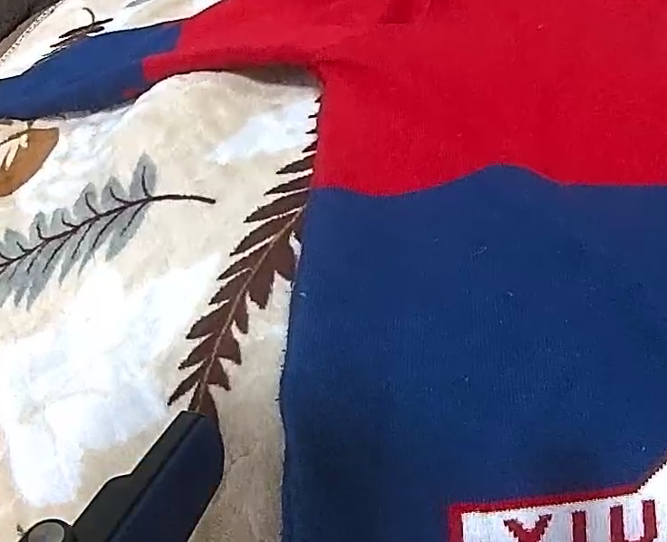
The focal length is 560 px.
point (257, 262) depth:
23.7 cm
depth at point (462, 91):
26.1 cm
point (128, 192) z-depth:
27.9 cm
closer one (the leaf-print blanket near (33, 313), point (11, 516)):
point (11, 516)
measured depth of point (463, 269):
20.0 cm
